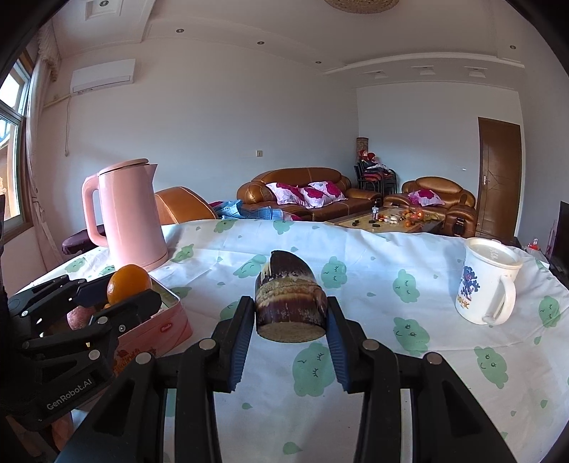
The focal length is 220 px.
Input: Give me the depth of the sugarcane chunk seen at (290,303).
Output: Around 0.10 metres
Input: Quick one: point (212,269) or point (291,194), which is farther out from the camera?
Output: Point (291,194)
Input: camera distance: point (182,110) less than point (255,73)? Return a boolean.
Output: True
Input: Not the pixel distance, the real one: how far is the sugarcane chunk seen at (290,303) from point (221,133)?
Output: Around 2.85 metres
Input: camera to point (221,133) distance pls
Output: Around 2.51 metres
Input: Could you work out the distance between point (212,269) and point (284,275)?
Output: Around 0.31 metres
Input: Determine whether point (463,278) or point (284,275) is closer to the camera.
Output: Point (284,275)
Input: Estimate how far point (182,110) lies from point (463,278) in the physical scene.
Output: Around 2.83 metres
